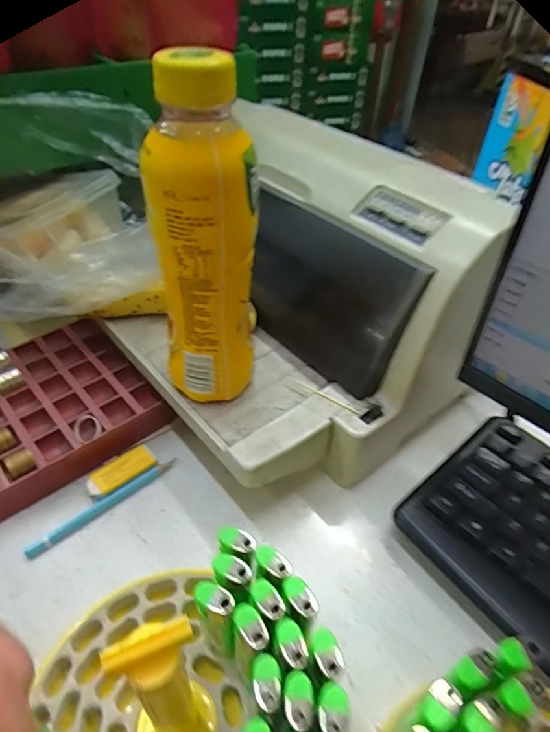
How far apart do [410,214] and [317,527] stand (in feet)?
0.778

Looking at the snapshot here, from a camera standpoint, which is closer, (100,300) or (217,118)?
(217,118)

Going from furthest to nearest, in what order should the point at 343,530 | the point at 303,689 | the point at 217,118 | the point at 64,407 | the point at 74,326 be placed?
the point at 74,326, the point at 64,407, the point at 343,530, the point at 217,118, the point at 303,689

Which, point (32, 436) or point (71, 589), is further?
point (32, 436)

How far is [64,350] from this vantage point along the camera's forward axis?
0.418 meters

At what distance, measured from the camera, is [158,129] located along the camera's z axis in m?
0.255

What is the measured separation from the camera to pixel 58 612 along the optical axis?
0.297 meters

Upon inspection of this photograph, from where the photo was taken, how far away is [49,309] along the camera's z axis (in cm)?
37.1

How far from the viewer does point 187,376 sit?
338 millimetres

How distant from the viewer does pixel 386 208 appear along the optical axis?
365 millimetres

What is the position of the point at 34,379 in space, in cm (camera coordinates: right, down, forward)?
(-19.6, 1.1, 39.1)

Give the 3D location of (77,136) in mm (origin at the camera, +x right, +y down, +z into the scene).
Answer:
(-149, -174, 363)

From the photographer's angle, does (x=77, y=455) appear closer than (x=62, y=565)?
No

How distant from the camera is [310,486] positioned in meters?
0.366

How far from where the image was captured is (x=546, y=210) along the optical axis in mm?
253

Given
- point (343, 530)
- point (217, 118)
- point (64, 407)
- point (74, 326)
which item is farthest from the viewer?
point (74, 326)

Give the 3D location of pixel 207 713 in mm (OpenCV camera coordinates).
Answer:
(-34, 173, 239)

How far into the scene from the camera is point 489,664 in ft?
0.684

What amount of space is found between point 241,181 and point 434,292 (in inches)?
5.85

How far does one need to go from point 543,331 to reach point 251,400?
0.646 ft

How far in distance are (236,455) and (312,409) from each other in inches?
2.63

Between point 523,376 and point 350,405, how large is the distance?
0.115 m

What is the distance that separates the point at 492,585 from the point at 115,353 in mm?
336
